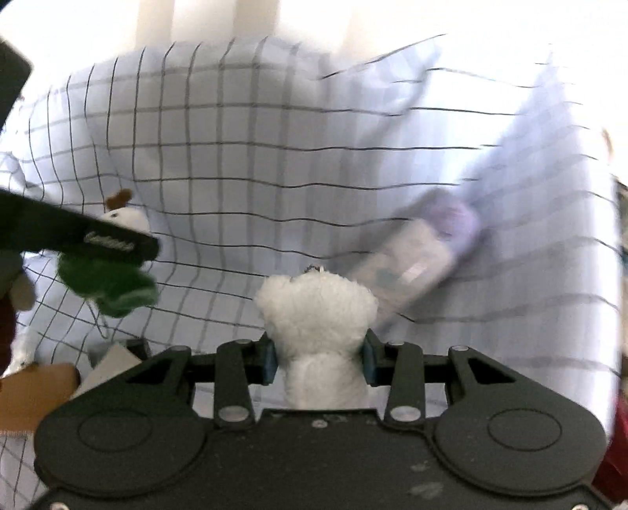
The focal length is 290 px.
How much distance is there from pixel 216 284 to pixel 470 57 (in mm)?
374

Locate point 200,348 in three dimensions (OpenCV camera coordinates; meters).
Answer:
(-0.123, 0.091, 0.270)

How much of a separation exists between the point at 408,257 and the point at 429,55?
0.622 feet

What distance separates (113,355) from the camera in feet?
0.620

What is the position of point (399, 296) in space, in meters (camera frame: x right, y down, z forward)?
(0.069, 0.034, 0.256)

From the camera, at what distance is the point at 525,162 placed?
215mm

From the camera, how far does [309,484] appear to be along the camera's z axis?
3.8 centimetres

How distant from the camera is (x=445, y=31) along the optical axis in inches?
7.71

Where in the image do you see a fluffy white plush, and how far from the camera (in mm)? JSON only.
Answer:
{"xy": [315, 314], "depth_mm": 110}

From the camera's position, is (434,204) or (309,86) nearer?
(309,86)

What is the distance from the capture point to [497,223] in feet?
0.744

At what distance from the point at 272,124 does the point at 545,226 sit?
24.9 cm

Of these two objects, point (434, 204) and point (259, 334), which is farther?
point (259, 334)

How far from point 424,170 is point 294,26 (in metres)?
0.214

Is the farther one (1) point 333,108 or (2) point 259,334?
(2) point 259,334

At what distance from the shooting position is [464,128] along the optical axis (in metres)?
0.247

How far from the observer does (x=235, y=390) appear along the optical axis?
0.064m

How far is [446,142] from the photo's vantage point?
251 mm
